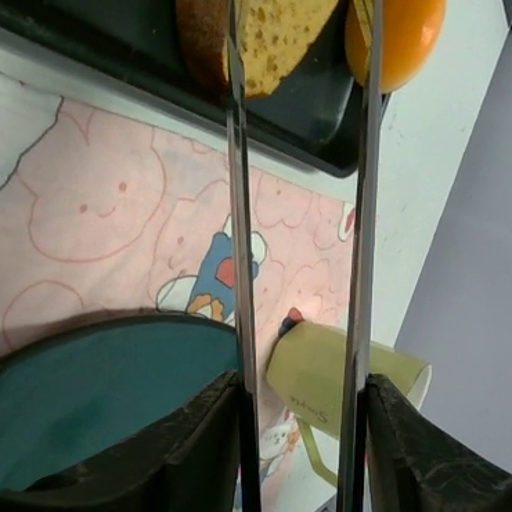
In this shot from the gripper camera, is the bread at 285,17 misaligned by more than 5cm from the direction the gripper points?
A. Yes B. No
B
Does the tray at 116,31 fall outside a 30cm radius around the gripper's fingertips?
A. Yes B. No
B
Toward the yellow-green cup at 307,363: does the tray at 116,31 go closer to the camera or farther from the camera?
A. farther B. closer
A
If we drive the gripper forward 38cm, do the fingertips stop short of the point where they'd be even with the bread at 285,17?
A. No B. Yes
A
